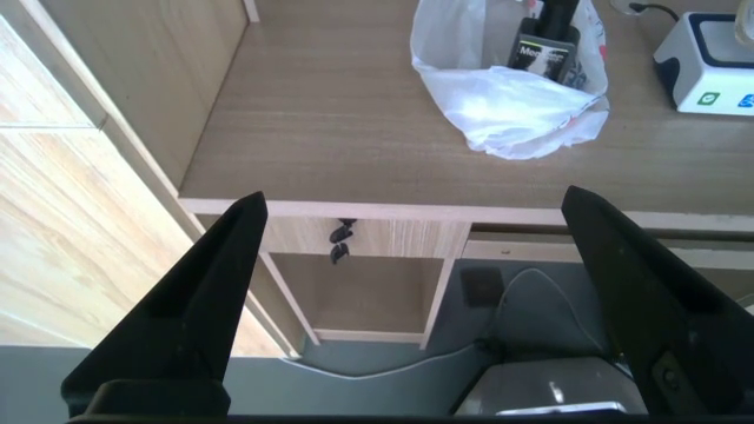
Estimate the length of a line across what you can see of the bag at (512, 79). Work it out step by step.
Actual size ~ 19.5 cm
Edge pixels: (422, 79), (606, 79)
Size in pixels = 606 - 422 = 184 px
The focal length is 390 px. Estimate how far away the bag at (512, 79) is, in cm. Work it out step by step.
Distance from the camera = focal length * actual size / size in pixels = 390 * 19.5 / 184 = 41.3 cm
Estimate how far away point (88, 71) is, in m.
0.275
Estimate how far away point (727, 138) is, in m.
0.450
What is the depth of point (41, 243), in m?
0.462
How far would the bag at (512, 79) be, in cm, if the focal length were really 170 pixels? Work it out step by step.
Distance from the camera = focal length * actual size / size in pixels = 170 * 19.5 / 184 = 18.0 cm
